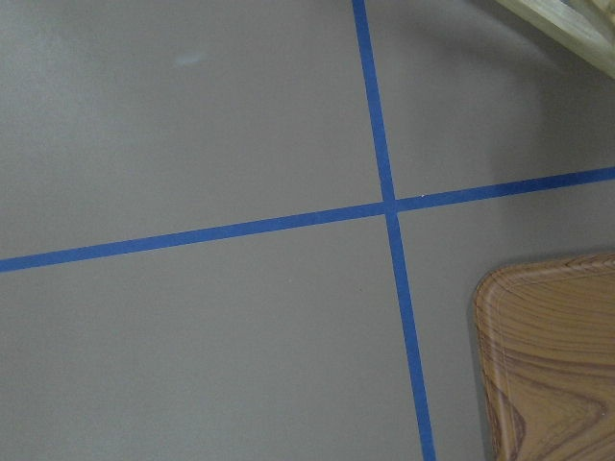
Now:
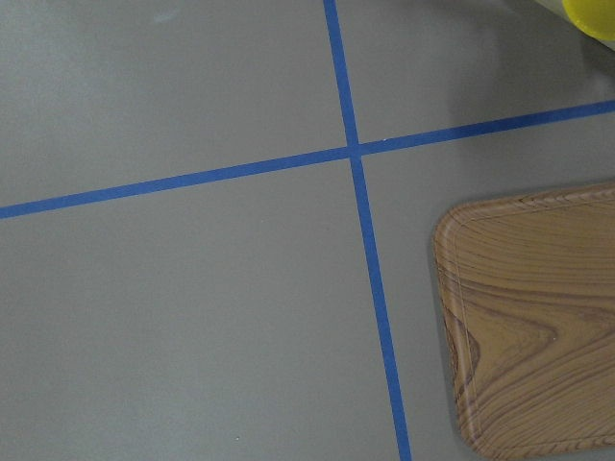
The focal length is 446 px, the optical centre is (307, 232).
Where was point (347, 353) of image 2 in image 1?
[379, 426]
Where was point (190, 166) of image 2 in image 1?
[213, 219]
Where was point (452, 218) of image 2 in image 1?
[495, 282]
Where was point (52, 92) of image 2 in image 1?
[64, 135]
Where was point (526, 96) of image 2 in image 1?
[570, 154]
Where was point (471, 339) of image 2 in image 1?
[515, 414]
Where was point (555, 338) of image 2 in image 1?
[604, 413]
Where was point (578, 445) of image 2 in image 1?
out of view
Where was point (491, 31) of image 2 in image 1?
[534, 85]
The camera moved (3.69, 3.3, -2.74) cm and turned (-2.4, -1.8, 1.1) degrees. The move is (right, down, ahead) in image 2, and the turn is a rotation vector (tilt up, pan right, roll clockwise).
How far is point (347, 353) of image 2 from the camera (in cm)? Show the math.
Match in image 1: (379, 426)
Lens distortion: small
Corrected for the turn = (379, 426) rotated by (2.4, 1.8, -1.1) degrees = (396, 404)
Parallax in y = 404 - 353 = 51 px
Pixels from centre = 404 - 232 = 172 px
Depth = (focal length × move down - pixels from centre × move ahead) / parallax = (446 × 3.3 - 172 × (-2.74)) / 51 = (1471.8 - (-471.28)) / 51 = 1943.08 / 51 = 38.1 cm
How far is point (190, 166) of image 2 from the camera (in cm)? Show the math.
Match in image 1: (213, 219)
Lens distortion: small
Corrected for the turn = (213, 219) rotated by (2.4, 1.8, -1.1) degrees = (227, 202)
Parallax in x = 227 - 190 = 37 px
Pixels from centre = 227 - 307 = -80 px
Depth = (focal length × move right - pixels from centre × move ahead) / parallax = (446 × 3.69 - (-80) × (-2.74)) / 37 = (1645.74 - 219.2) / 37 = 1426.54 / 37 = 38.6 cm
